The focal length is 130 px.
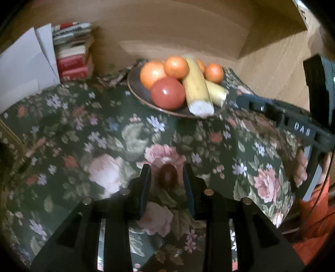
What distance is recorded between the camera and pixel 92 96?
179 millimetres

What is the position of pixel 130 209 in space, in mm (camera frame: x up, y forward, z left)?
(-44, 65, 22)

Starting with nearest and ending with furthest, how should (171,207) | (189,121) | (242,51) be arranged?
1. (171,207)
2. (189,121)
3. (242,51)

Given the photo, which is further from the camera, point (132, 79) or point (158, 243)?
point (132, 79)

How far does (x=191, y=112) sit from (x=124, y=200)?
138 mm

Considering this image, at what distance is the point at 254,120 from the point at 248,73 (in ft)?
0.853

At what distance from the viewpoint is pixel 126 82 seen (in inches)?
9.05

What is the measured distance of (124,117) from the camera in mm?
176

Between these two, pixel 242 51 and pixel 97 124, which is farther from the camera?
pixel 242 51

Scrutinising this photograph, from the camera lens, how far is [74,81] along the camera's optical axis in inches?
6.58

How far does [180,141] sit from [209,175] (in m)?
0.060

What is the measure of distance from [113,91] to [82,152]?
0.124 m

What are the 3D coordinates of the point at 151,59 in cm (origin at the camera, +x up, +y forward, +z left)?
(21.6, 32.4, 4.5)

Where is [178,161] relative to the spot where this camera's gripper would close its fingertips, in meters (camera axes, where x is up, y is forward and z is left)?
(0.004, 0.020, -0.013)

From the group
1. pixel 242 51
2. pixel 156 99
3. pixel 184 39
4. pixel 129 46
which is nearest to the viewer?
pixel 156 99

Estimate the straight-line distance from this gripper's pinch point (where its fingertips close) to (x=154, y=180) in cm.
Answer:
1.8

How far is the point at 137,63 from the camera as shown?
0.279 meters

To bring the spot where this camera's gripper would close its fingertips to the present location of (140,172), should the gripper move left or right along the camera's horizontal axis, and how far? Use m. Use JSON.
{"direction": "left", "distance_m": 0.029}

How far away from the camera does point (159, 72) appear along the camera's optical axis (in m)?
0.178

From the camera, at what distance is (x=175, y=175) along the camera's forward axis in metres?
0.131

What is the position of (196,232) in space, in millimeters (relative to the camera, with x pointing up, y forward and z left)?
(-93, 94, -28)

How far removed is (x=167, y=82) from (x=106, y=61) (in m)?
0.239

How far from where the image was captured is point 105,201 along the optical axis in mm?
69

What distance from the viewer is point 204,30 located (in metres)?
0.282

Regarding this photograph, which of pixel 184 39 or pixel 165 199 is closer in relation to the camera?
pixel 165 199

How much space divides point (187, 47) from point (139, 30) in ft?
0.510

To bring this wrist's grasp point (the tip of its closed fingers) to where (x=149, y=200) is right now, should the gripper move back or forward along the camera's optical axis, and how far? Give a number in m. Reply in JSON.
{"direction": "back", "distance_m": 0.018}
